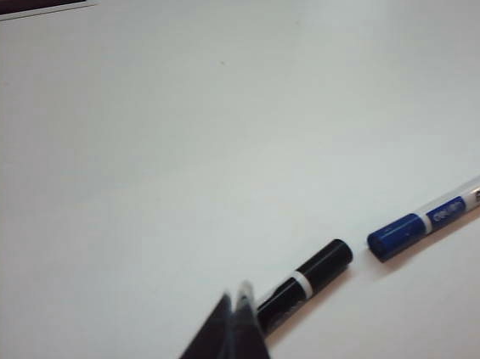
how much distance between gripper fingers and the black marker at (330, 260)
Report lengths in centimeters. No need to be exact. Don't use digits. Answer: Twelve centimetres.
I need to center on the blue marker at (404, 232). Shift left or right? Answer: Right.
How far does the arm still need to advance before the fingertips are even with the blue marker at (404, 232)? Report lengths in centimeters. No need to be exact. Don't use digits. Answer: Ten centimetres.
